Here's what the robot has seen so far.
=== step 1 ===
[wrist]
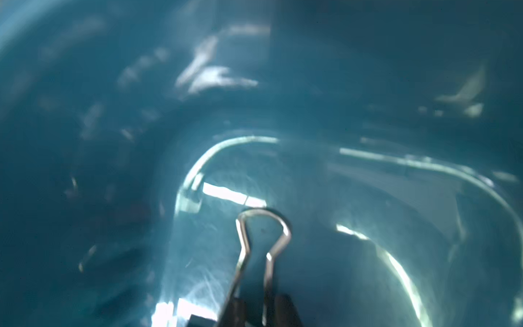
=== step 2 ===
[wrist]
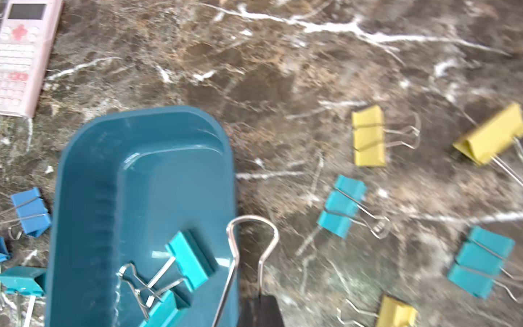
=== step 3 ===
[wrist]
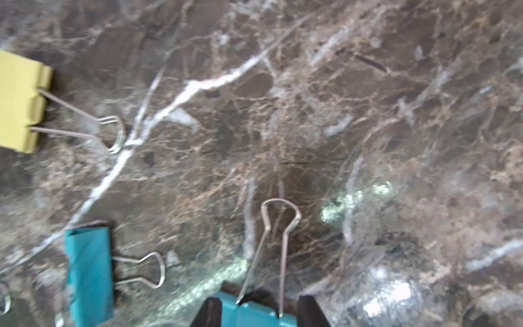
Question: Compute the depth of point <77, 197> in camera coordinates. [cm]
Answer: 14.9 cm

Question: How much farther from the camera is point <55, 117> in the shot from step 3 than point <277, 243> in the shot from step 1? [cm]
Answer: 5.7 cm

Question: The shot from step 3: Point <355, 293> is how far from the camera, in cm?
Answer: 12.6 cm

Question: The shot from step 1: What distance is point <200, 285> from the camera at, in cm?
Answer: 9.8 cm

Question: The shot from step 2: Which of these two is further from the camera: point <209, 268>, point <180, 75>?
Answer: Point <180, 75>

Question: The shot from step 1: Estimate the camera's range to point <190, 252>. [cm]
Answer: 9.9 cm

